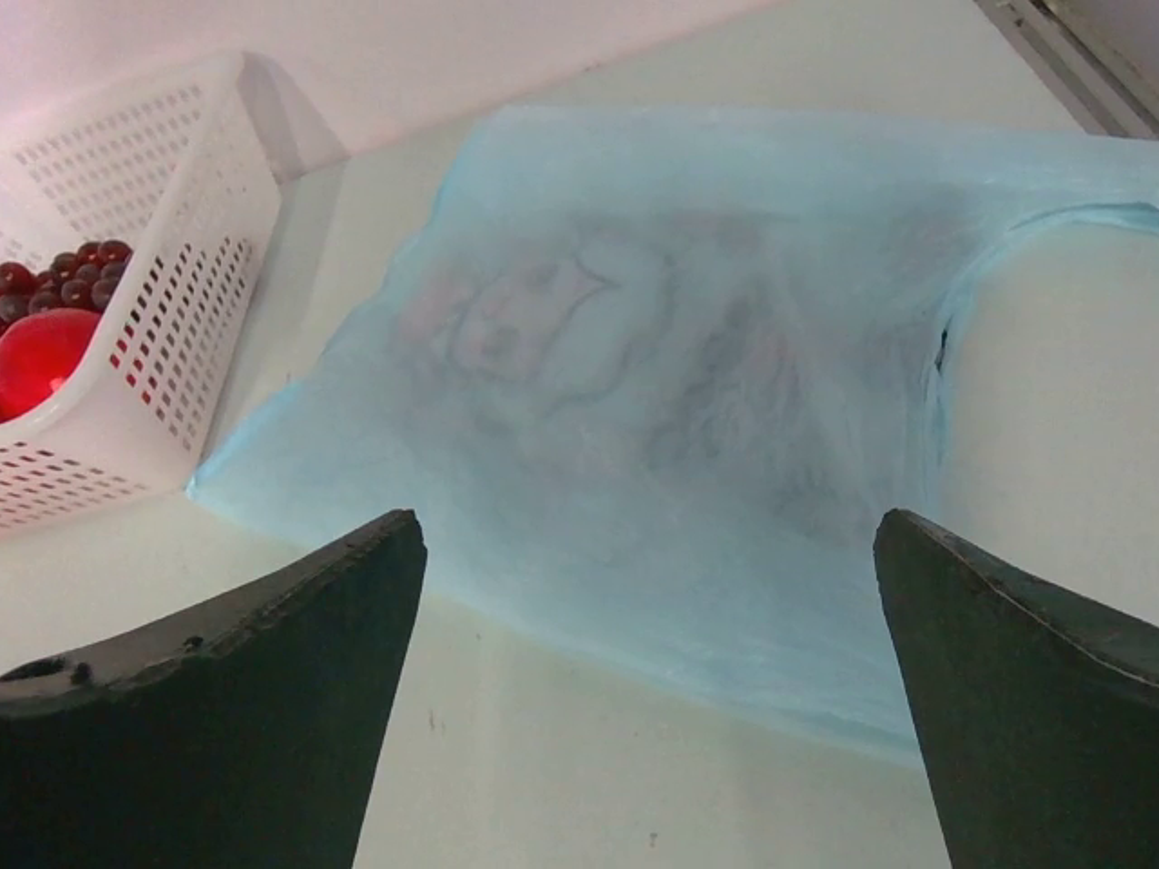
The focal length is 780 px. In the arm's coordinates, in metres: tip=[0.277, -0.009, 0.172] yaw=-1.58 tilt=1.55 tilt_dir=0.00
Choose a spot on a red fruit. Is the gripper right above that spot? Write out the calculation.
Red fruit: at (38, 352)
Going straight down, the gripper lands at: (787, 759)
Offset right in the image ≈ -0.379 m
Offset up in the image ≈ 0.224 m
Image right, in the arm's axes = (cos(yaw), sin(yaw)) = (cos(-1.58), sin(-1.58)) = (-0.009, -1.000)
Image up, in the arm's axes = (-sin(yaw), cos(yaw)) = (1.000, -0.009)
Move = offset right × image right + offset up × image up = -0.379 × (-0.009, -1.000) + 0.224 × (1.000, -0.009) = (0.227, 0.377) m
Goal = tip + move = (0.277, -0.009) + (0.227, 0.377) = (0.504, 0.368) m
Length of the move = √(0.227² + 0.377²) = 0.440 m
Lined up (within 0.02 m)? 0.440 ≥ 0.02, so no
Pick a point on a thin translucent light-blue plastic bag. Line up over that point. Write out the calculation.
Thin translucent light-blue plastic bag: at (631, 379)
Going straight down, the gripper lands at: (787, 759)
Offset right in the image ≈ -0.057 m
Offset up in the image ≈ 0.185 m
Image right, in the arm's axes = (cos(yaw), sin(yaw)) = (cos(-1.58), sin(-1.58)) = (-0.009, -1.000)
Image up, in the arm's axes = (-sin(yaw), cos(yaw)) = (1.000, -0.009)
Move = offset right × image right + offset up × image up = -0.057 × (-0.009, -1.000) + 0.185 × (1.000, -0.009) = (0.186, 0.055) m
Goal = tip + move = (0.277, -0.009) + (0.186, 0.055) = (0.463, 0.046) m
Length of the move = √(0.186² + 0.055²) = 0.194 m
Lined up before the move (within 0.02 m)? 0.194 ≥ 0.02, so no
